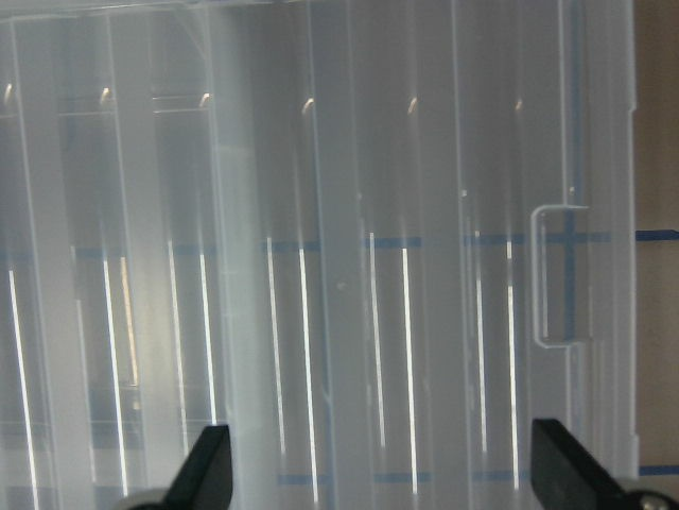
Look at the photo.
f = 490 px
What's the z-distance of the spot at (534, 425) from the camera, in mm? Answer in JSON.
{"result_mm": 145}
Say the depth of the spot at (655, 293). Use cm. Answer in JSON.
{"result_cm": 48}
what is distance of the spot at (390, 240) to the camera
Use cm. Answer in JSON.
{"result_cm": 48}
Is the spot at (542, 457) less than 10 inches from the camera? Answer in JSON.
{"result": true}
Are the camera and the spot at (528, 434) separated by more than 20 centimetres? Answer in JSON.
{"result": true}
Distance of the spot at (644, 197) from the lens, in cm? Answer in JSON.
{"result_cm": 47}
